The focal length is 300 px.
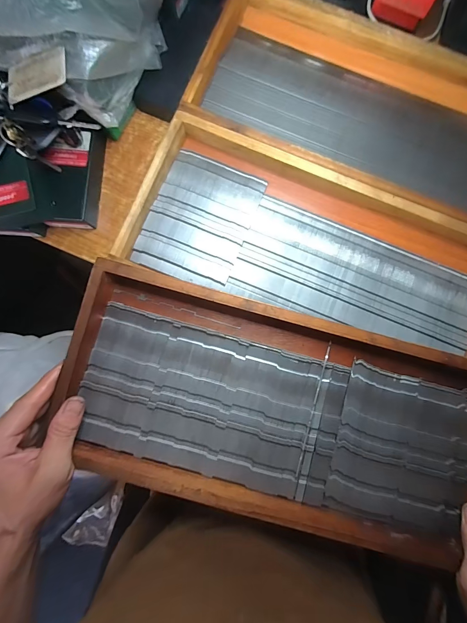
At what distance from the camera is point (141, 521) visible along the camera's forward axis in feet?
1.234

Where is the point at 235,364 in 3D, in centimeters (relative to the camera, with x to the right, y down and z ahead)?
(0.5, 5.4, 31.6)

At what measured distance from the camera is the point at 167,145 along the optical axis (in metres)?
0.350

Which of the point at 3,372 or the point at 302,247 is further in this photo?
the point at 3,372

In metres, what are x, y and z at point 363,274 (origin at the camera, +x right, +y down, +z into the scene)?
(0.160, -0.046, 0.348)

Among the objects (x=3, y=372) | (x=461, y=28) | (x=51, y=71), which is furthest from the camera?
(x=3, y=372)

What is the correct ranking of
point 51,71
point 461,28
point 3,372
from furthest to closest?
point 3,372
point 461,28
point 51,71

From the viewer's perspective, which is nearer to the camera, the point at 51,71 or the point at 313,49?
the point at 51,71

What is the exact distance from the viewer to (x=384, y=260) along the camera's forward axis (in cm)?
34.8

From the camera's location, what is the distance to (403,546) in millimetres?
281

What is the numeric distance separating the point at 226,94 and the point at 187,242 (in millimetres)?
198

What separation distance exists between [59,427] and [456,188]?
20.02 inches

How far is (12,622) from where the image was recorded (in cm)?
29.5

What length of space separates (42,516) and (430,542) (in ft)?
1.184

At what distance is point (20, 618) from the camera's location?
30.1cm

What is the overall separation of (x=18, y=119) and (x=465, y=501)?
1.870 ft

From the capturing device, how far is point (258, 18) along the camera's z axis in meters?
0.377

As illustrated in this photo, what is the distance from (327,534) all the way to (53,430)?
267 mm

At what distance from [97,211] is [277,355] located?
28.3 cm

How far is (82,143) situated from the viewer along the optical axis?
1.175 feet

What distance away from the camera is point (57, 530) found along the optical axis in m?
0.755

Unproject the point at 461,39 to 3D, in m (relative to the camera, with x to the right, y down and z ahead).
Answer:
(0.283, -0.336, 0.330)
